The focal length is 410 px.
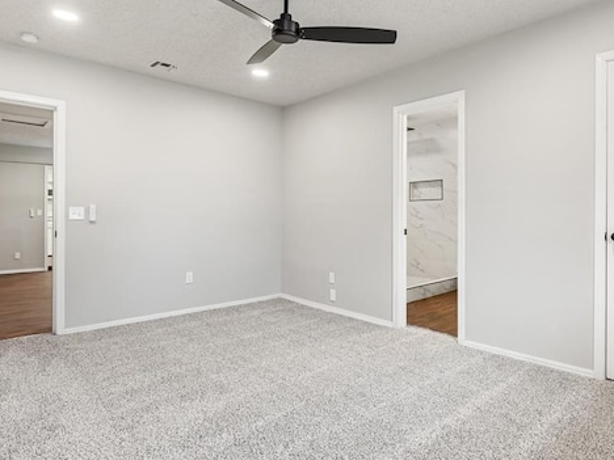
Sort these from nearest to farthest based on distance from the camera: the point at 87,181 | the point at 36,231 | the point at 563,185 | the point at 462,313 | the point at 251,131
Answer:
the point at 563,185 → the point at 462,313 → the point at 87,181 → the point at 251,131 → the point at 36,231

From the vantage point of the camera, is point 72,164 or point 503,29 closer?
point 503,29

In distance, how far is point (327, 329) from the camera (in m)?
3.89

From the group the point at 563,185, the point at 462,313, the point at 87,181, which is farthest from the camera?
the point at 87,181

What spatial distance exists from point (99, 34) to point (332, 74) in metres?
1.98

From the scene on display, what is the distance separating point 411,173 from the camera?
21.0 ft

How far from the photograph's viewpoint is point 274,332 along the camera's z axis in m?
3.84

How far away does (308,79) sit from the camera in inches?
164

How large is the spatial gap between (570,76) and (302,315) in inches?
127

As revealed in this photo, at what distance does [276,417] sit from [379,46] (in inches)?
111

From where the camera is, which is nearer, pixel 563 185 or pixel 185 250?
pixel 563 185

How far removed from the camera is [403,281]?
3.91m

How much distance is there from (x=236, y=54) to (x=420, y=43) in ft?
5.14

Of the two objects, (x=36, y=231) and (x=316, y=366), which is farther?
(x=36, y=231)

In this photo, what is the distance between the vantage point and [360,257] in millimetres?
4295

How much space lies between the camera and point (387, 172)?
398cm

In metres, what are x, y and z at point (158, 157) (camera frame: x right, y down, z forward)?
(-1.51, -0.75, 4.38)

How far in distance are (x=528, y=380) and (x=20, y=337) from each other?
4.08 meters

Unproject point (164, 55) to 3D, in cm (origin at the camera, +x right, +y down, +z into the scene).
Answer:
(-124, -153, 371)

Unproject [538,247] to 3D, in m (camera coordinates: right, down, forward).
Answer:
(1.66, 0.12, 2.83)

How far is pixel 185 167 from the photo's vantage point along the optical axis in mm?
4566

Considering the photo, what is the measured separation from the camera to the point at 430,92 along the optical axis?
355 centimetres

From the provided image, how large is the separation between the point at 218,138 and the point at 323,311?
2.28 meters
